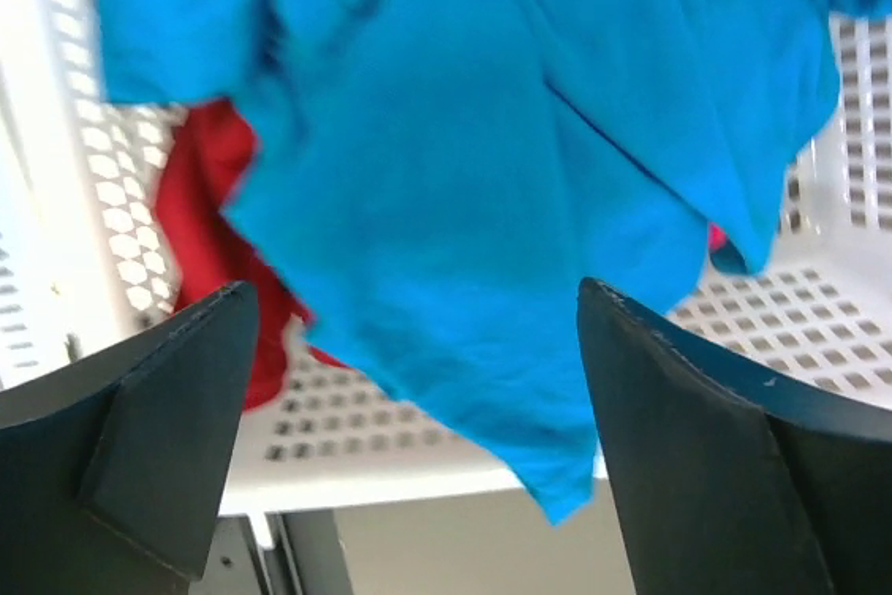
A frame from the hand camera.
**Question:** If every pixel's x were replaced by width minus x, which side would the white lattice basket @ (x=826, y=317) land on, left or right?
**Answer:** left

**Question:** Of the left or right border of the picture, which does the white lattice basket @ (x=826, y=317) sit away from?
**Answer:** left

